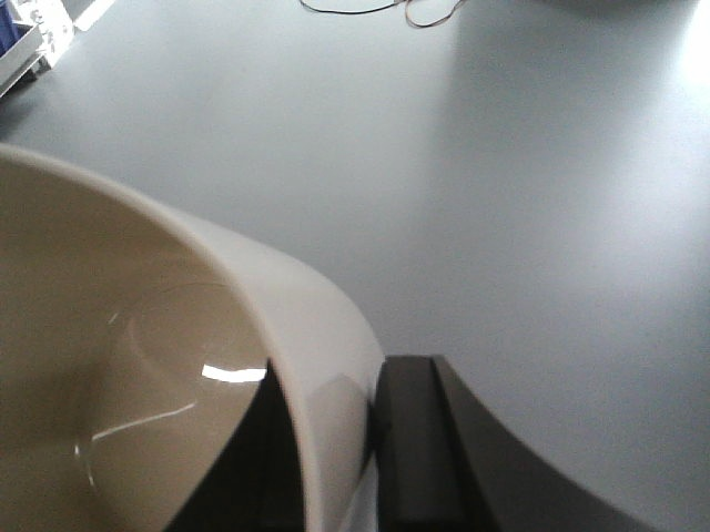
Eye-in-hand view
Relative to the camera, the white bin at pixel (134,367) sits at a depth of 16.8cm.
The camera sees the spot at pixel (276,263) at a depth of 12.0cm.
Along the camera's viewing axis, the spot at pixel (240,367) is 17.0cm out.
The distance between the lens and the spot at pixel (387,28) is 211.7cm.
